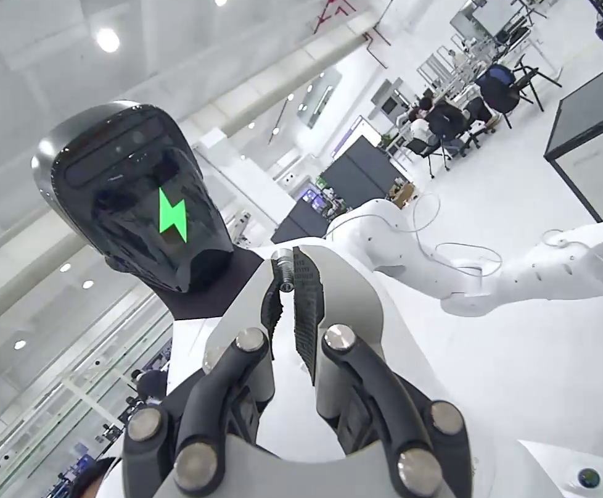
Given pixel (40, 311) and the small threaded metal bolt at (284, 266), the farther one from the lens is pixel (40, 311).
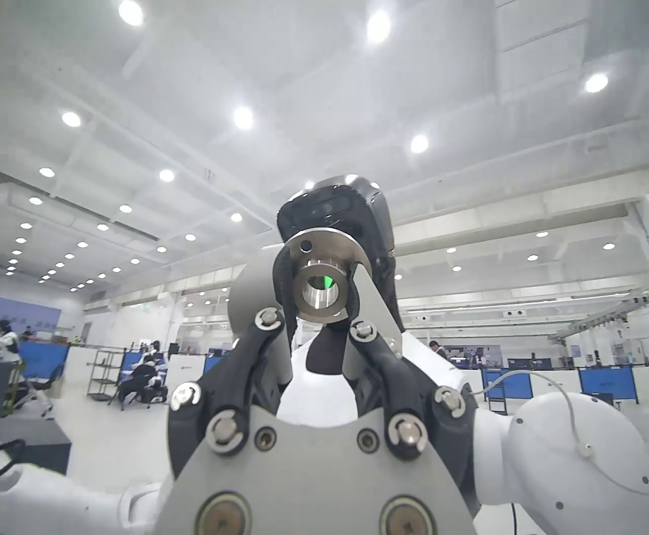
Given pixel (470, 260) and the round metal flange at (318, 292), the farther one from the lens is pixel (470, 260).
